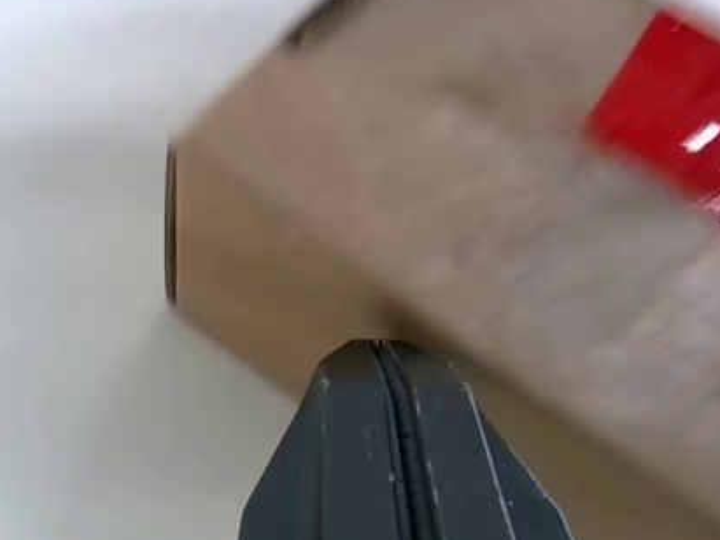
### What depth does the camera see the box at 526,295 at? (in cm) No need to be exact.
Looks like 9 centimetres.

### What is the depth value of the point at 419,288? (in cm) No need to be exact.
9 centimetres, roughly.

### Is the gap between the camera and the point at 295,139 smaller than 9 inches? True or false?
True

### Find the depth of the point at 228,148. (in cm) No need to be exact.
It's about 10 centimetres away.

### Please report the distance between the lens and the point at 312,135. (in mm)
The camera is 100 millimetres from the point at 312,135.

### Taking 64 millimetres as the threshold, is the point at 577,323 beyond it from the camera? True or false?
True

